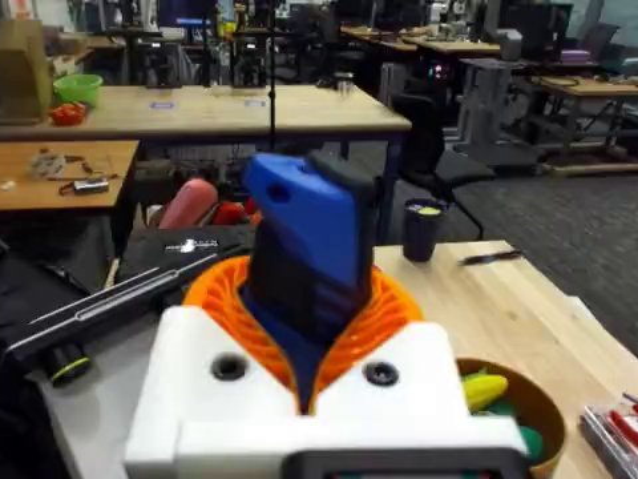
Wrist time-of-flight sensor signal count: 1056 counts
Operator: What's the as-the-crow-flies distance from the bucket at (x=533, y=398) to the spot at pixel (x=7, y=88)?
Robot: about 2.20m
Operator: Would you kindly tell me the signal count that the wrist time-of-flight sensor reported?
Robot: 1056 counts
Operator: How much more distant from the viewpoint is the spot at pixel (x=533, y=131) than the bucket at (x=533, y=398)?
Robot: about 3.96m
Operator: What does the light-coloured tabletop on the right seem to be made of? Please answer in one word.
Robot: Wood
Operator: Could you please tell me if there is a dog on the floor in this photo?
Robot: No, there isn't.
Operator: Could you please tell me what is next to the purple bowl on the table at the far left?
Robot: The bowl on that table is actually green, and there is something red or orange next to it.
